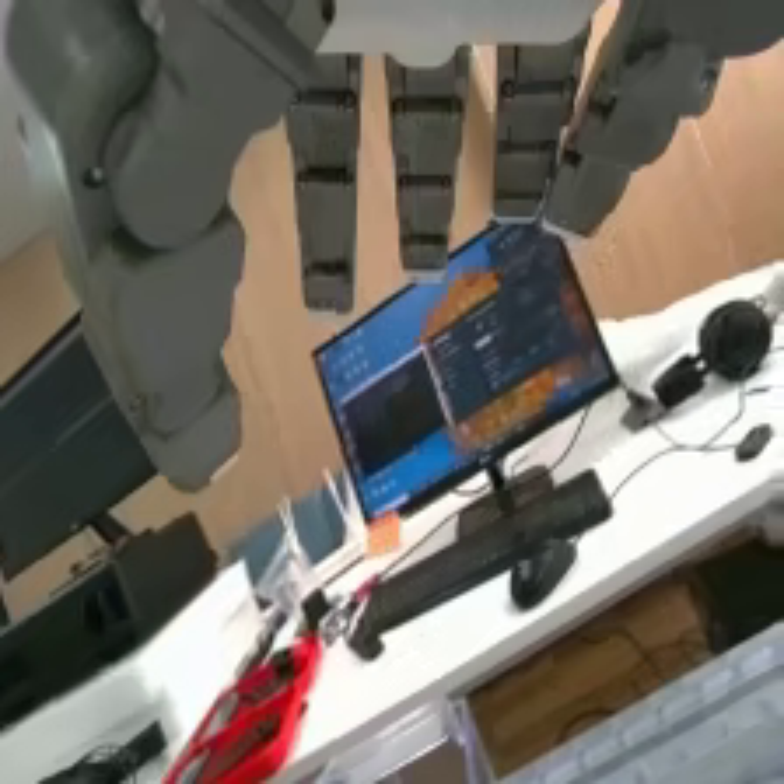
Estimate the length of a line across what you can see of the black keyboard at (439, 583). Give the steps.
Physical size ≈ 42.4 cm
Endpoints: (350, 636), (600, 488)
Apparent size = sqrt((600 - 350)^2 + (636 - 488)^2) = 291 px
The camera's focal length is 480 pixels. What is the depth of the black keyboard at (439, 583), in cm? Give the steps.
Distance = focal length * physical size / apparent size = 480 * 42.4 / 291 = 69.9 cm
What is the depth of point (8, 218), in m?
2.50
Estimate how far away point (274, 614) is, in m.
1.22
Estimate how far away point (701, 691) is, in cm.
27.4
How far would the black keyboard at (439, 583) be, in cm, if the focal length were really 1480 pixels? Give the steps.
Distance = focal length * physical size / apparent size = 1480 * 42.4 / 291 = 215.6 cm
